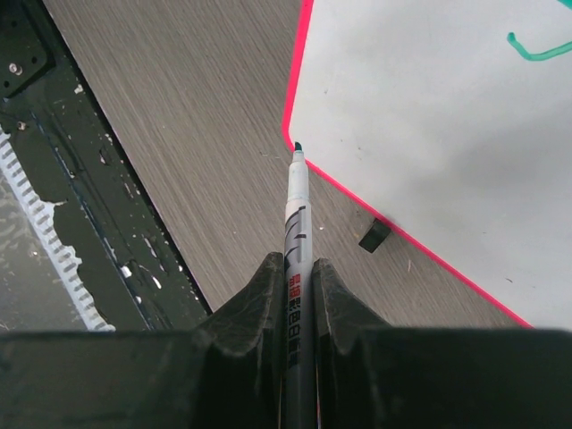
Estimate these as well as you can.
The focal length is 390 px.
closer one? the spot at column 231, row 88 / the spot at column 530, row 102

The spot at column 530, row 102 sits closer.

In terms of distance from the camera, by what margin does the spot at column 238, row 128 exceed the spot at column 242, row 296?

My estimate is 0.234m.

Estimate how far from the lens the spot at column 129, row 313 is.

I'd estimate 0.379m.

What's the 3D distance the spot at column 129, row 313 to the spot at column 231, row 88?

Roughly 0.233m in a straight line.

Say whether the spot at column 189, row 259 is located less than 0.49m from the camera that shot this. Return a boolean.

true

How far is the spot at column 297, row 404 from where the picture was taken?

Depth: 0.090m.

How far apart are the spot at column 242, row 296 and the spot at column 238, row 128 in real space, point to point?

Roughly 0.254m.

